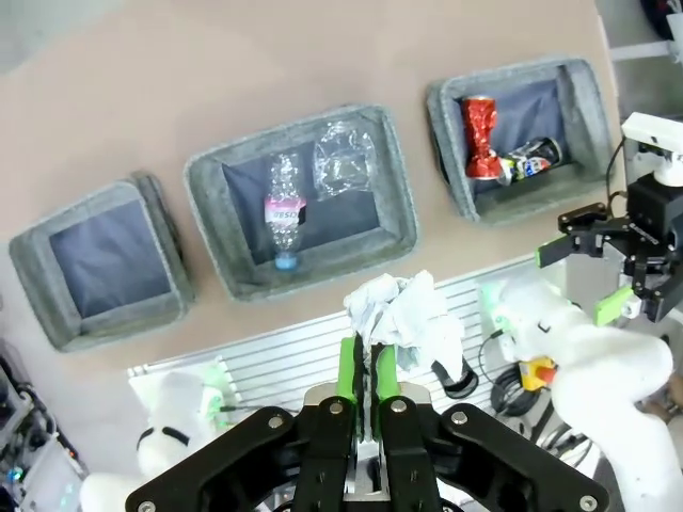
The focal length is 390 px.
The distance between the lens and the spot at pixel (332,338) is 81.6 cm.
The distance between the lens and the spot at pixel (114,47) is 46.0 cm.
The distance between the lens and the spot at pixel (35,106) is 46.3 cm.
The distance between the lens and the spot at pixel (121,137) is 50.8 cm.
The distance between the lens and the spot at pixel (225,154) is 52.4 cm.
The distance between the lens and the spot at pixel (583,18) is 52.0 cm.
